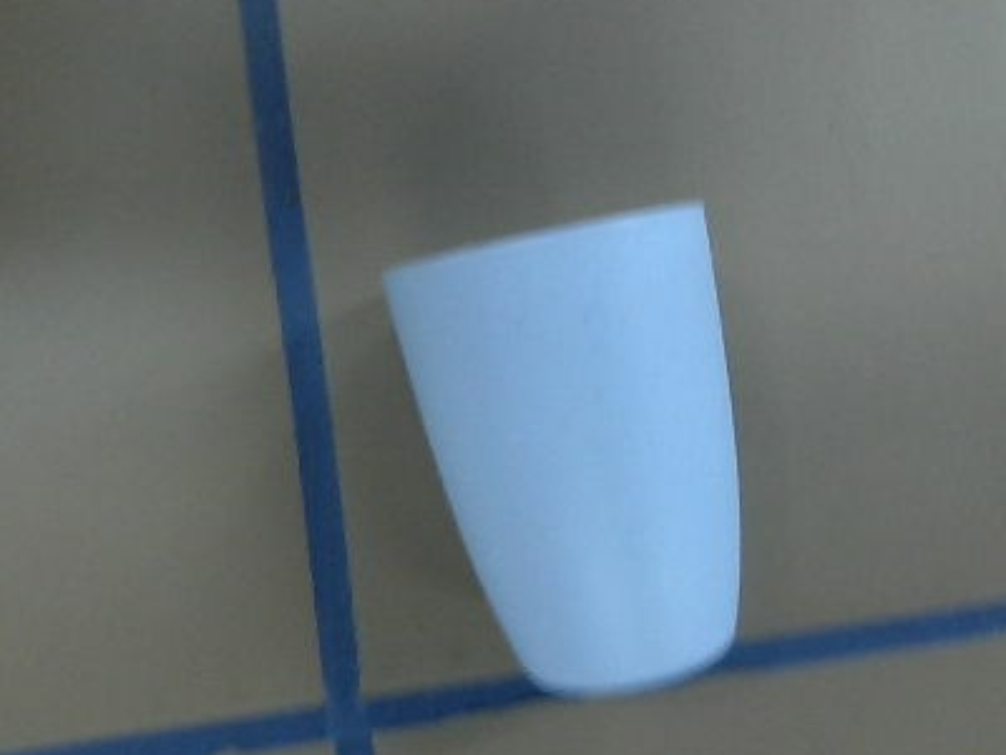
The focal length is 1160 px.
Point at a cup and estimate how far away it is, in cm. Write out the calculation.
Position in the image: (562, 348)
Edge pixels: (541, 232), (633, 691)
Span in pixels = sqrt((633 - 541)^2 + (691 - 232)^2) = 468 px
True span: about 10.6 cm
Depth = focal length * true span / span in pixels = 1160 * 10.6 / 468 = 26.3 cm
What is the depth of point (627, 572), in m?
0.26
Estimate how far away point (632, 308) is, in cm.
25.2
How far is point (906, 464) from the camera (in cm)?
33.3
